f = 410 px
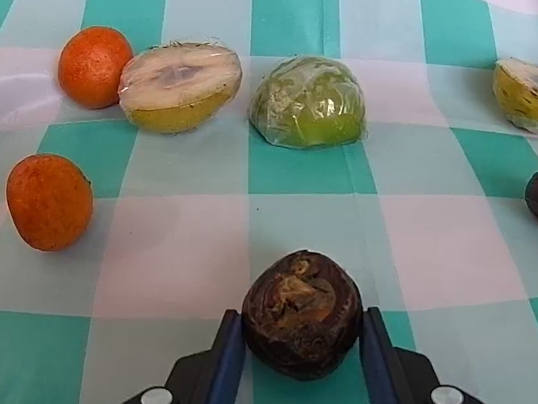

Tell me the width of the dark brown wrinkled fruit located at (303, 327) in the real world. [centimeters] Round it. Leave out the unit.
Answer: 3
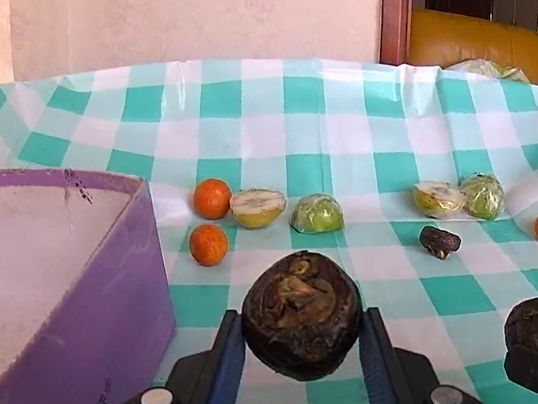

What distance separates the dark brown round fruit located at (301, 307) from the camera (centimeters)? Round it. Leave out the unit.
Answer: 11
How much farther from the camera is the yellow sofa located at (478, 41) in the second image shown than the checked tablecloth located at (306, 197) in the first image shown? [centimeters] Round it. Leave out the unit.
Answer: 120
